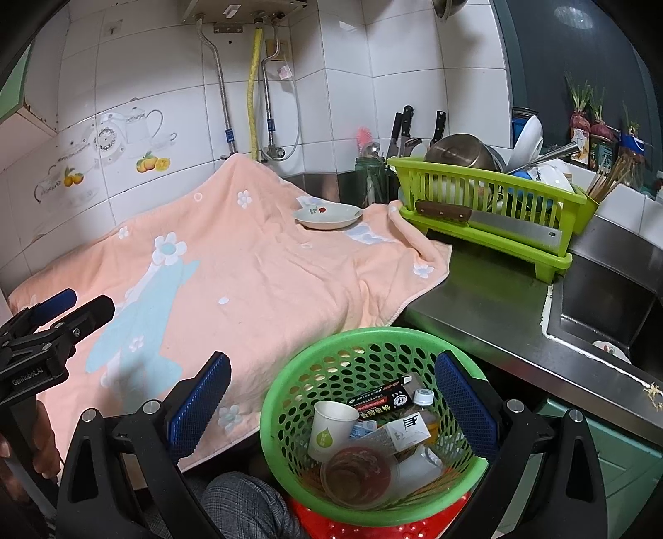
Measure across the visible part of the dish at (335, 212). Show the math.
Physical span: about 18.0 cm
Edges: (295, 219), (362, 213)
Span in the image = sqrt((362 - 295)^2 + (219 - 213)^2) = 67 px
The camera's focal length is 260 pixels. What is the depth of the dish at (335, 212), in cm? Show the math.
Distance from the camera = focal length * physical span / span in the image = 260 * 18.0 / 67 = 69.9 cm
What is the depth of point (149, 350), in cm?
29.8
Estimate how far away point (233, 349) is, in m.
0.299
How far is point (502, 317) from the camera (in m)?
0.304
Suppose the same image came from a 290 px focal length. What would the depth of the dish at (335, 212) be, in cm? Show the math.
Distance from the camera = focal length * physical span / span in the image = 290 * 18.0 / 67 = 77.9 cm
